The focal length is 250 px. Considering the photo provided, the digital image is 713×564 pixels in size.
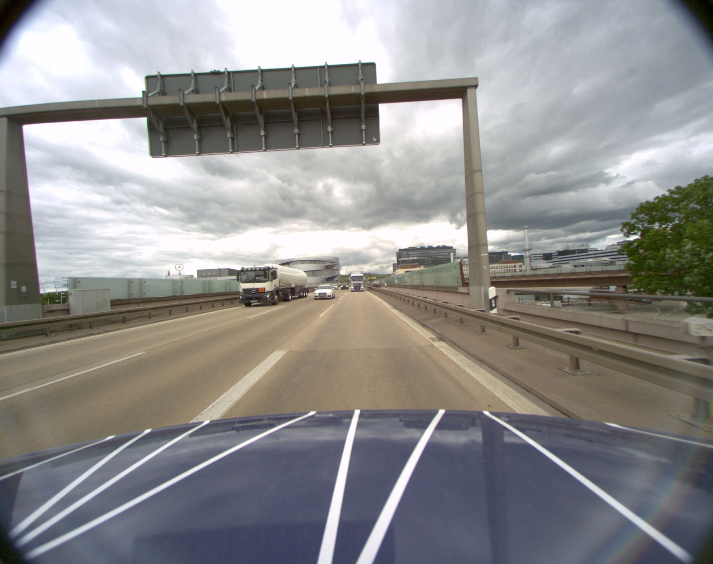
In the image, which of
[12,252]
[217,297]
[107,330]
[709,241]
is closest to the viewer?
[12,252]

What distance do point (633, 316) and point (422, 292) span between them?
6763 cm

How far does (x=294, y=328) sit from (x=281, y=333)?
2.98 feet

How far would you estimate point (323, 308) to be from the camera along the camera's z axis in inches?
645

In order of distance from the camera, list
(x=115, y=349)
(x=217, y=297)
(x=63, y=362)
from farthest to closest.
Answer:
(x=217, y=297) > (x=115, y=349) > (x=63, y=362)

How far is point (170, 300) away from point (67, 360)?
9.51 meters

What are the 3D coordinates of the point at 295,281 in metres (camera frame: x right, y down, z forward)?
(-6.24, -0.34, 24.80)

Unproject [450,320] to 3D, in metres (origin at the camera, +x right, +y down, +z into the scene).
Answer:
(3.25, 1.25, 8.81)

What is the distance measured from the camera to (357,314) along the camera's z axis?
512 inches

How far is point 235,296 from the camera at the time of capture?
22.8 metres

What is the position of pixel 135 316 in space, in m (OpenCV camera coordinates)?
(-9.77, 1.40, 11.01)

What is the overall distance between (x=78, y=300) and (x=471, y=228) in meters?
14.6

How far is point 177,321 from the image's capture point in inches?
488

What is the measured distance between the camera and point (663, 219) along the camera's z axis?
23945 millimetres

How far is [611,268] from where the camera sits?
203 feet

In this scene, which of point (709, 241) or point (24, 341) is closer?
point (24, 341)

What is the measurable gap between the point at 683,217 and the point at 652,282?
6608 mm

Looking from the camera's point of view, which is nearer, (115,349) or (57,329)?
(115,349)

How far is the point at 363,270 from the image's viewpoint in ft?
168

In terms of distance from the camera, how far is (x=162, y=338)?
8542 millimetres

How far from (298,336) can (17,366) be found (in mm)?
6316

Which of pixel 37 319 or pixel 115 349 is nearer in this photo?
pixel 115 349

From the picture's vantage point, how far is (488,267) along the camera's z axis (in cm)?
764
